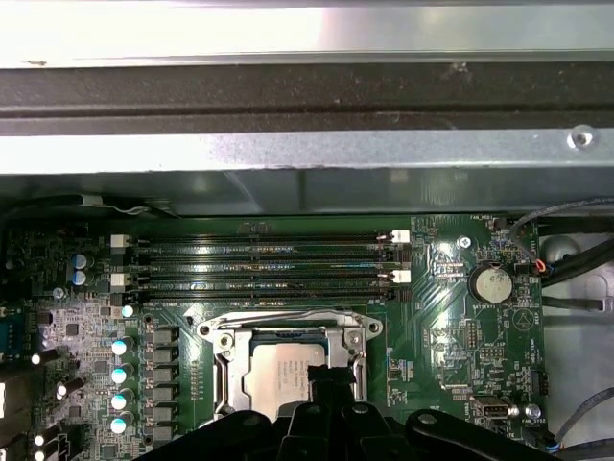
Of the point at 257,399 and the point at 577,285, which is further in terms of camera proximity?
the point at 577,285

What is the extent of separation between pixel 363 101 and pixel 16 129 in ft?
0.200

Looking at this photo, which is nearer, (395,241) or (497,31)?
(395,241)

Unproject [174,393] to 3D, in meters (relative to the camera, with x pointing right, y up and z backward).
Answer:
(-0.072, -0.086, -0.205)

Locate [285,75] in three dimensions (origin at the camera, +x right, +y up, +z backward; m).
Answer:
(-0.004, 0.028, -0.065)

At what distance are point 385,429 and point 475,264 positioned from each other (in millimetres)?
140

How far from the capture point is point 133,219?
21.4 cm

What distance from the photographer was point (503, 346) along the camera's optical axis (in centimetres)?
21.1

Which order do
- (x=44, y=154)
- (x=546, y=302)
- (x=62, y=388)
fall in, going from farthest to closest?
1. (x=546, y=302)
2. (x=62, y=388)
3. (x=44, y=154)

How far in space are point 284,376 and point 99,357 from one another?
10.5 centimetres

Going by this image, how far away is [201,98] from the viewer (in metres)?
0.065

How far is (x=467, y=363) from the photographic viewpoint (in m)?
0.211

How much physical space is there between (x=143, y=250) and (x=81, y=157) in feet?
0.502

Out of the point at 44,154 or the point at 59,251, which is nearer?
the point at 44,154

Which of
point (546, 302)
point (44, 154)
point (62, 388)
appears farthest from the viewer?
point (546, 302)

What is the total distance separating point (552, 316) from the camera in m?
0.228

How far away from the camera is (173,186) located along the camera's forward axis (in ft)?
0.501

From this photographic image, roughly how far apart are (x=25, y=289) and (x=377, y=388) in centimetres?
20.3

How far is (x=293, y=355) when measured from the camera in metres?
0.202

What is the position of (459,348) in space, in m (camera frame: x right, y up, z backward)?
(0.085, -0.063, -0.211)

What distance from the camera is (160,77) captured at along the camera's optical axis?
6.5cm

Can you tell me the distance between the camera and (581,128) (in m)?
0.067

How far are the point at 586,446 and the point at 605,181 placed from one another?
0.124 metres
